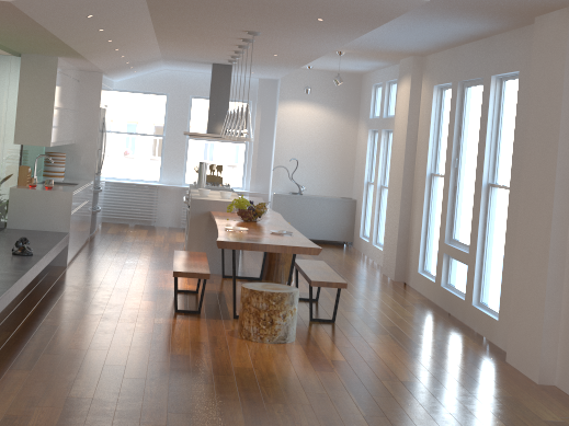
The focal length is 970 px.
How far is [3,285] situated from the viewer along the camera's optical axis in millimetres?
7054

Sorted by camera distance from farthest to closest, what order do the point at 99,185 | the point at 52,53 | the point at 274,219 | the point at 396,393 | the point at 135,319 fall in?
the point at 99,185 → the point at 274,219 → the point at 52,53 → the point at 135,319 → the point at 396,393

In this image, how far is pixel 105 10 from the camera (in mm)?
7077

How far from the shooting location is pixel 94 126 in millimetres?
13007

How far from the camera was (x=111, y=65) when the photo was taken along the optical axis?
11982 millimetres

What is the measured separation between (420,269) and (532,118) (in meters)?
3.92

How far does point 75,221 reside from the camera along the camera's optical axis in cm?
1108

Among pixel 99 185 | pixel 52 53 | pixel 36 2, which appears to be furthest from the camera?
pixel 99 185

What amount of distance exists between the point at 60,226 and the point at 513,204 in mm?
5008

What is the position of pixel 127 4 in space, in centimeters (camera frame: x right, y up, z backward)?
(-116, 154, -708)

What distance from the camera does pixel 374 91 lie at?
14.5m

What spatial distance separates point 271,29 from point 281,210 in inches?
272

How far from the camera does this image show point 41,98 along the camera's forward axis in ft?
34.3

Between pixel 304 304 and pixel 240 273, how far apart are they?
1.92m

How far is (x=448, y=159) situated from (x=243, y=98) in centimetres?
625

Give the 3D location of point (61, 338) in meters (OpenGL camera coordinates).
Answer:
(-1.62, -0.91, -7.18)

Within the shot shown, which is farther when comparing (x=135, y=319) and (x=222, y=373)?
(x=135, y=319)

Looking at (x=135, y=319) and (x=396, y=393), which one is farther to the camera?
(x=135, y=319)

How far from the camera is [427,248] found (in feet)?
36.2

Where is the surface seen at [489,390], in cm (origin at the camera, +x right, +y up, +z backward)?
(140, -120, -674)

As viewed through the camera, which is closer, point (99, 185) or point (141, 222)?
point (99, 185)

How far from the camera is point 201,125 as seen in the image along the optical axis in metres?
15.9

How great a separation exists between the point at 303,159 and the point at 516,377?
857 centimetres
